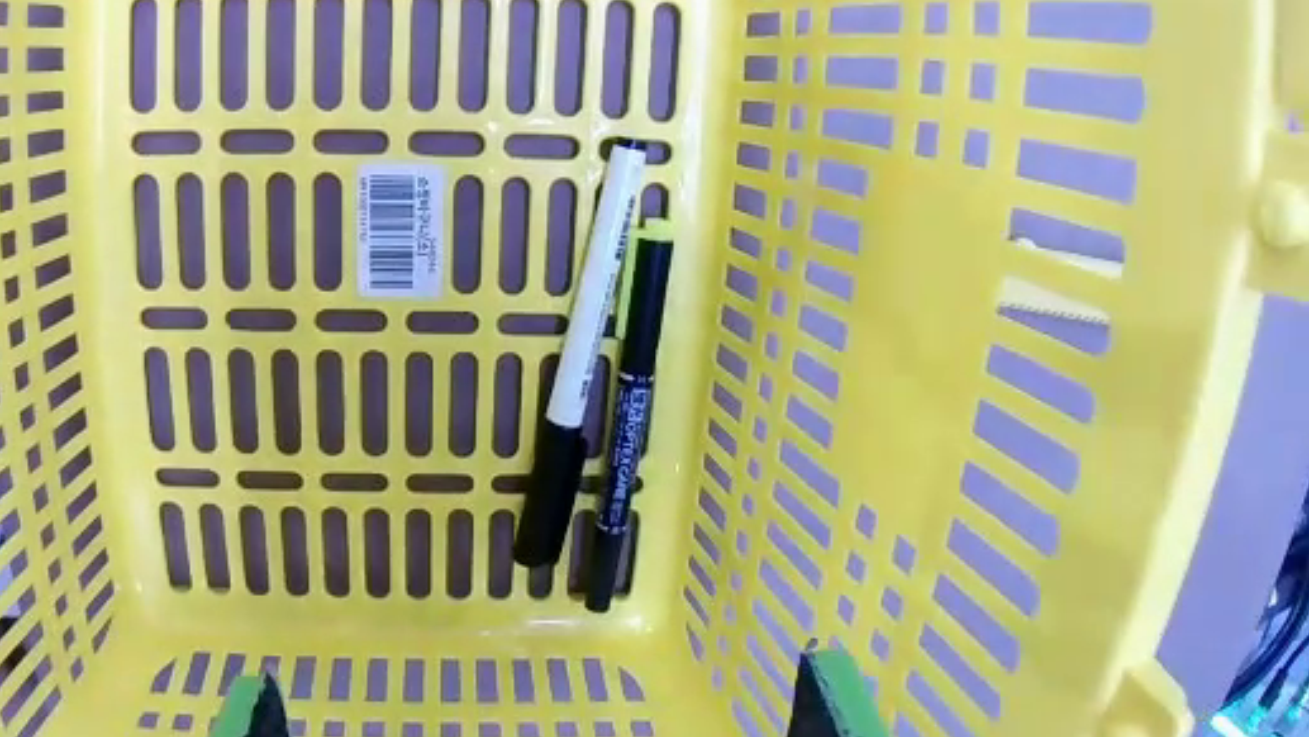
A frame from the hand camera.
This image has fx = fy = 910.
> 4 cm wide hole, the barcode sticker seen at (401, 231) pass or not
(Y/N)
Y
> For this image, determine the depth of the thin black pen seen at (631, 421). Reply in plain English.
The estimated depth of the thin black pen seen at (631, 421) from the camera is 28.9 cm.
> distance from the barcode sticker seen at (401, 231) to the thin black pen seen at (631, 421)? Reply in plain English.
The barcode sticker seen at (401, 231) and the thin black pen seen at (631, 421) are 9.3 cm apart.
> How long would the barcode sticker seen at (401, 231) be if I held it up to a ruler? Reply in plain English.
The longest measurement of the barcode sticker seen at (401, 231) is around 3.9 cm.
